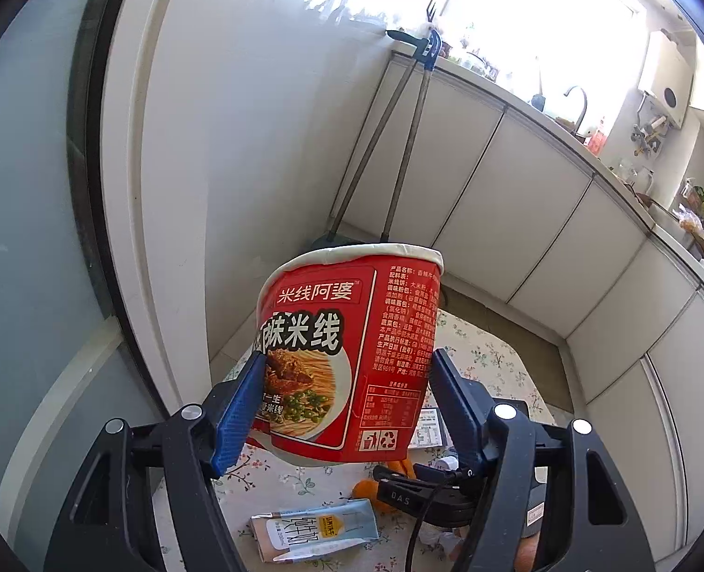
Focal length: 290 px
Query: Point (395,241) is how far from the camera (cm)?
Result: I'd say 107.0 centimeters.
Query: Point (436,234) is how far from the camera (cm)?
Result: I'd say 100.4 centimeters.
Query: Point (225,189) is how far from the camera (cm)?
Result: I'd say 37.6 centimeters.
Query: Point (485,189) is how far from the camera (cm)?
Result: I'd say 85.6 centimeters.
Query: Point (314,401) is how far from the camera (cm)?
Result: I'd say 9.8 centimeters.
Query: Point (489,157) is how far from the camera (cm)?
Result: I'd say 79.2 centimeters.
